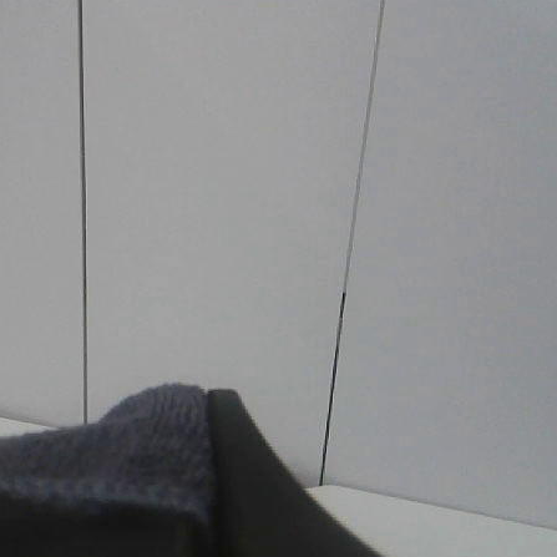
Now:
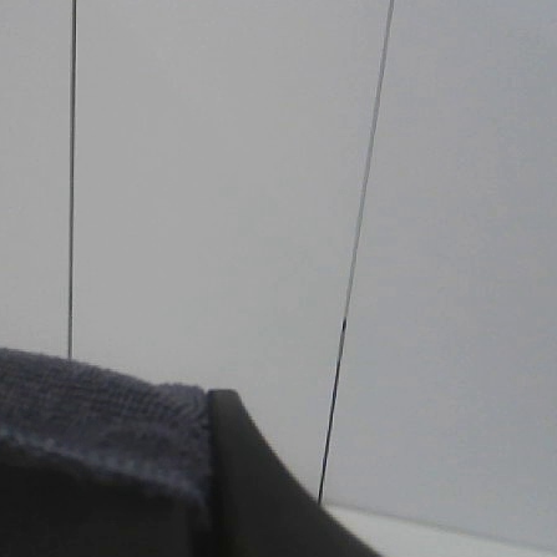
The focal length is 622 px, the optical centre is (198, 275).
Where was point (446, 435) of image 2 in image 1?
[438, 419]
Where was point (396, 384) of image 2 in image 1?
[391, 372]
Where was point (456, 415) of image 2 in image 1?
[447, 400]
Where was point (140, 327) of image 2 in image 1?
[151, 322]
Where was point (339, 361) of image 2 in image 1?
[337, 352]
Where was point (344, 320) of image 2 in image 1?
[341, 315]
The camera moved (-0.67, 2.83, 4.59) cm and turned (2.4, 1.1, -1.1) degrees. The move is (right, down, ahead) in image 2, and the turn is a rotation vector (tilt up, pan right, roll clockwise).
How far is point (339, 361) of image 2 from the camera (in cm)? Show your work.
Same point in image 1: (337, 352)
Lens distortion: small
With the camera's turn undone = (337, 352) rotated by (-2.4, -1.1, 1.1) degrees = (324, 381)
Shift in y = 381 - 361 = 20 px
Pixels from centre = 381 - 275 = 106 px
Depth = (focal length * move down - pixels from centre * move ahead) / shift = (622 * 2.83 - 106 * 4.59) / 20 = (1760.26 - 486.54) / 20 = 1273.72 / 20 = 63.7 cm
